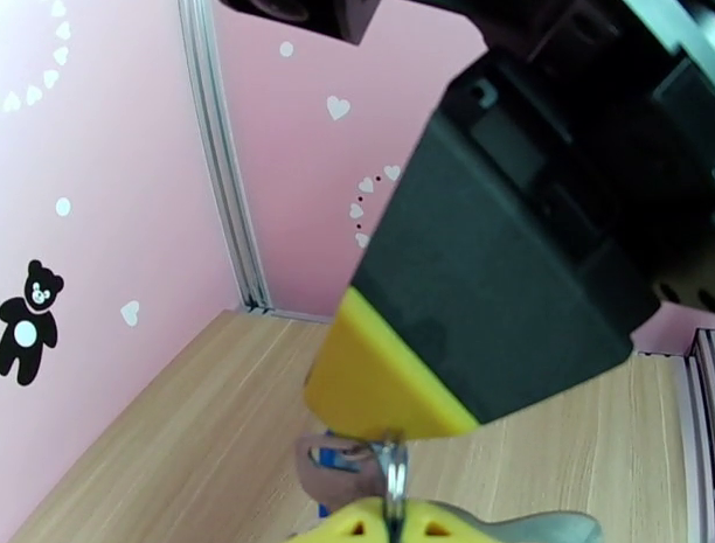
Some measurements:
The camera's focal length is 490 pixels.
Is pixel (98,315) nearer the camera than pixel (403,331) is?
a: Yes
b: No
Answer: b
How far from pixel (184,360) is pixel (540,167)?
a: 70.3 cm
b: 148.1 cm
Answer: a
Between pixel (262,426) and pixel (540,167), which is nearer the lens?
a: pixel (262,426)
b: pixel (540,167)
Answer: b
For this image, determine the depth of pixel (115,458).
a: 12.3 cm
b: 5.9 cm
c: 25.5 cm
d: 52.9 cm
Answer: d
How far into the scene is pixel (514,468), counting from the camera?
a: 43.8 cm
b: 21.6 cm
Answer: a
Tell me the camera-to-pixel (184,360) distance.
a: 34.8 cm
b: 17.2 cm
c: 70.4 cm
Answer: c
